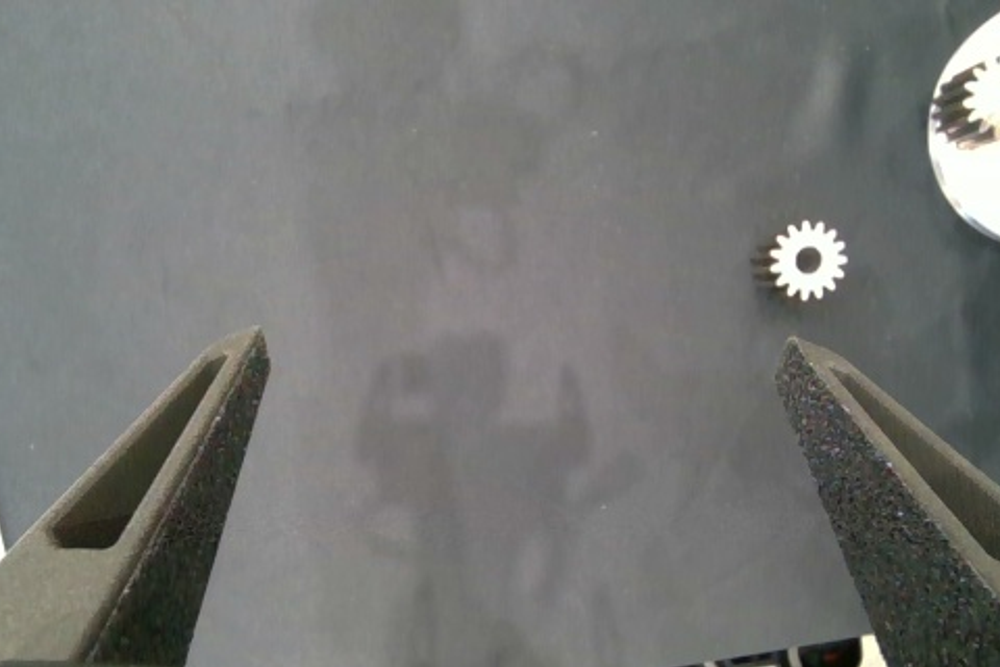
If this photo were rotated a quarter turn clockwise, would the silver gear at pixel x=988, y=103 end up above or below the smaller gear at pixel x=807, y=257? below
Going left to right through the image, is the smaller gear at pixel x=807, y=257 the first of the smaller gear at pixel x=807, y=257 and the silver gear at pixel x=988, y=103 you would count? yes
